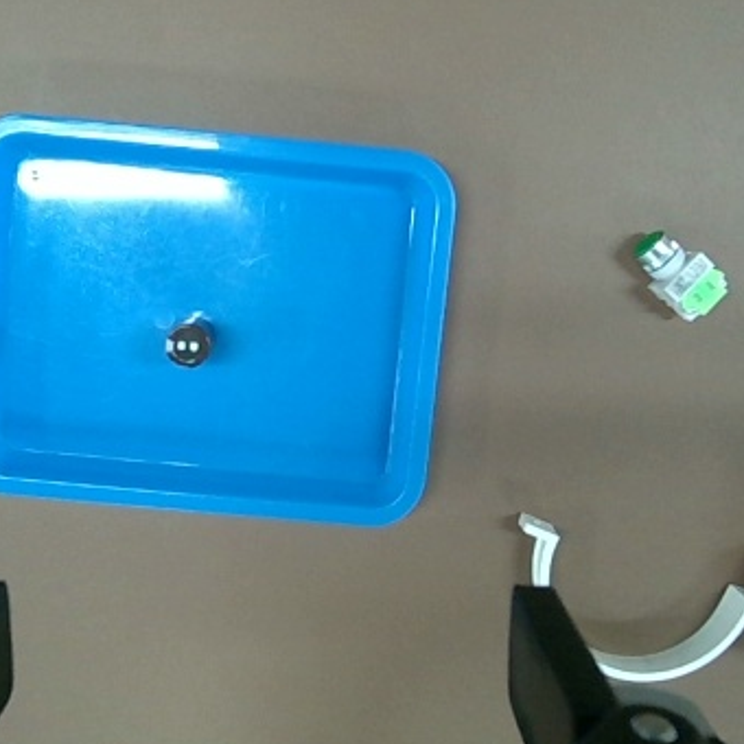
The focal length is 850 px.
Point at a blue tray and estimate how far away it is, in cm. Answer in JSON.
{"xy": [44, 460], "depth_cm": 61.3}
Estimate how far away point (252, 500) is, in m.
0.600
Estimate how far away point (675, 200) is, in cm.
60.9
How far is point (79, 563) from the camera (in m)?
0.627
